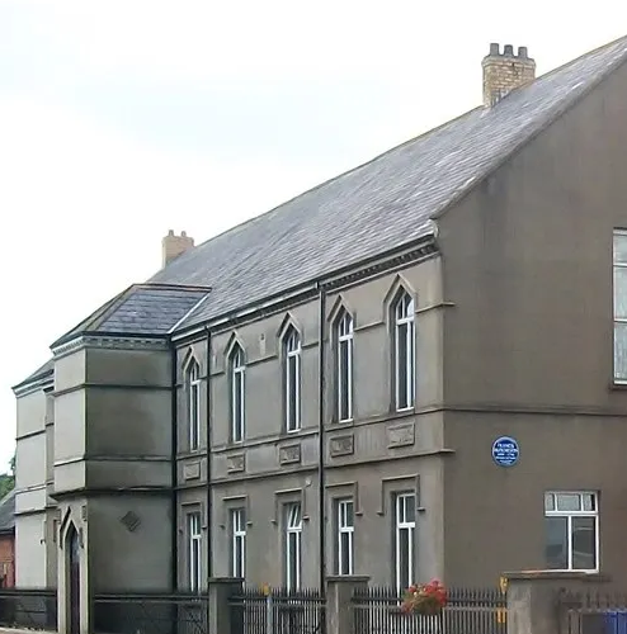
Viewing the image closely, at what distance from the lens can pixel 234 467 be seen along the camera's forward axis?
43879 mm

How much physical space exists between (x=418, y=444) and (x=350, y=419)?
320 centimetres

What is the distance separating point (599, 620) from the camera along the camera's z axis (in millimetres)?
25558

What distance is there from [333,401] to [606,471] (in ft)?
21.1

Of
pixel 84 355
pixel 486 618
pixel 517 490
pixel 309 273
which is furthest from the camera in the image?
pixel 84 355

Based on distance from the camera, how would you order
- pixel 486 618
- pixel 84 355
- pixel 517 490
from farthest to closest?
pixel 84 355 → pixel 517 490 → pixel 486 618

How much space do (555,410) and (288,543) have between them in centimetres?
860

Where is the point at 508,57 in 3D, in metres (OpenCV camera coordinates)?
(4.63, -6.15, 43.61)

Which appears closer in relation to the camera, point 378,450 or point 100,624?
point 378,450

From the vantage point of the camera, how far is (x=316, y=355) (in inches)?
1545

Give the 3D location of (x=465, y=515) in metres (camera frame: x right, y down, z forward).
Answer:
(2.80, 3.67, 33.47)

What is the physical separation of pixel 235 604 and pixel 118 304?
14.6m

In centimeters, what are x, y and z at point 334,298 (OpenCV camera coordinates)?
(44, -39, 3860)

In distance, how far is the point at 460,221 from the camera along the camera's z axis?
3440cm

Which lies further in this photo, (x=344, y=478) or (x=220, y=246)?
(x=220, y=246)

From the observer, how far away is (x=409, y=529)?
115 ft

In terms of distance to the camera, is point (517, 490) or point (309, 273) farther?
point (309, 273)

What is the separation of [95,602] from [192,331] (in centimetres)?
754

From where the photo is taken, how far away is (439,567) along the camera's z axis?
33289 millimetres

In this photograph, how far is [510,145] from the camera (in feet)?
116

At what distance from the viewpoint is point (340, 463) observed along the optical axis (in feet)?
124

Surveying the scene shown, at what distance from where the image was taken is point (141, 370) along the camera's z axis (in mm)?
48800

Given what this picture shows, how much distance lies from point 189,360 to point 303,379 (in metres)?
8.23
